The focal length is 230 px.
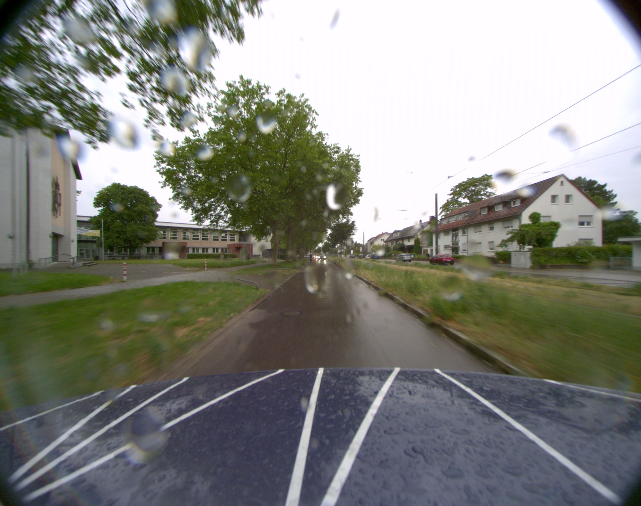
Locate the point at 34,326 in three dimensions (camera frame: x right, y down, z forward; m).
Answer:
(-5.52, 1.36, 4.33)

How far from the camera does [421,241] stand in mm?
57920

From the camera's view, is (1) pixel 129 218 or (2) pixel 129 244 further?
(2) pixel 129 244

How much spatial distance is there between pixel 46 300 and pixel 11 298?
102 cm

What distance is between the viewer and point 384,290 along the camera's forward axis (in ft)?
27.7

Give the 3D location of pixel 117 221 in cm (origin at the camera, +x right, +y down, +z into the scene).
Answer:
(-3769, -635, 4156)

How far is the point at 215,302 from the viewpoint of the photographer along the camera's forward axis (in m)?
7.14

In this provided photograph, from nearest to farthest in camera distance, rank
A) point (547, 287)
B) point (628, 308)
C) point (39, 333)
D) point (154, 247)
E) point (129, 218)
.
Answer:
point (39, 333), point (628, 308), point (547, 287), point (129, 218), point (154, 247)

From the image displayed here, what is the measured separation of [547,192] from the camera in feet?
89.9

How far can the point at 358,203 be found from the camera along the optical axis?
2923 cm

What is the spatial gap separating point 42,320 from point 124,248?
196ft

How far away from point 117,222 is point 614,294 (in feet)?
193

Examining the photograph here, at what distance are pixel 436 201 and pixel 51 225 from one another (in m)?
47.3

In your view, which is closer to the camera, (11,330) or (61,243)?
(11,330)

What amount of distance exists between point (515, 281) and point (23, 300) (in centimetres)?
2114

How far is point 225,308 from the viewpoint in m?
6.41

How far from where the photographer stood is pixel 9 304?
655cm

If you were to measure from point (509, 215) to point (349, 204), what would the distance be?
21.8 metres

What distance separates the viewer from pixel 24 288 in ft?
26.4

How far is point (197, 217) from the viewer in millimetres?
20840

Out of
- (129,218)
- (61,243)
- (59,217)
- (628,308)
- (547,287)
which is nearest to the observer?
(628,308)

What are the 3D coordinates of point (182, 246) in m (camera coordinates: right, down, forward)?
(-32.25, -2.15, 52.03)

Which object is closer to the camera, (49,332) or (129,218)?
(49,332)
